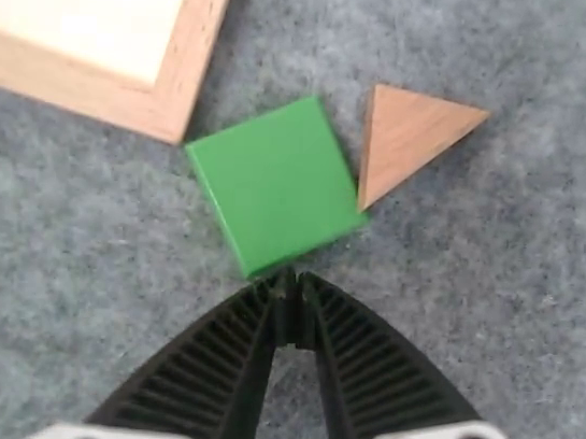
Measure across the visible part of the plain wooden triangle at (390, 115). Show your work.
Actual size ≈ 2.4 cm
Edges: (371, 89), (426, 163)
Apparent size = √((426 - 371)² + (163 - 89)²) = 92 px
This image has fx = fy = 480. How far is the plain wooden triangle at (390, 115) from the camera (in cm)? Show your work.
Distance from the camera = focal length × actual size / apparent size = 480 × 2.4 / 92 = 12.5 cm
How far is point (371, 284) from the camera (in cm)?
13.4
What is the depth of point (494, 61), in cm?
14.0
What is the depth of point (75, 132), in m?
0.12
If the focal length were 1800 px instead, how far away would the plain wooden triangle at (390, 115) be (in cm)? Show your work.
Distance from the camera = focal length × actual size / apparent size = 1800 × 2.4 / 92 = 47.0 cm
